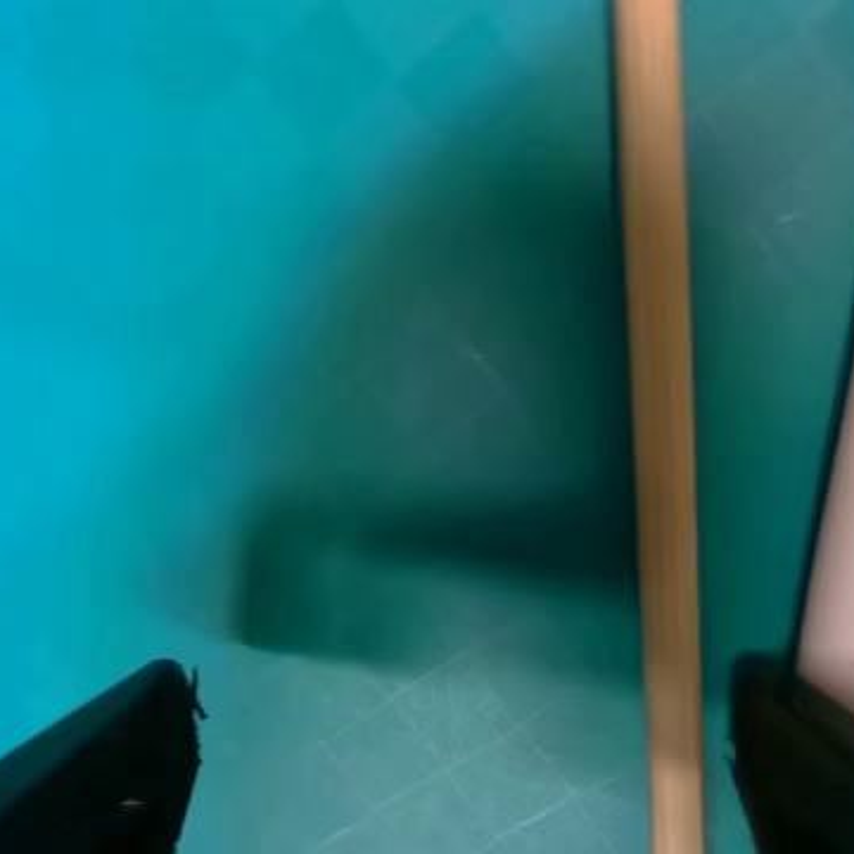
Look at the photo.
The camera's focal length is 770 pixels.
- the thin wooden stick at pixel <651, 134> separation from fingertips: 3in
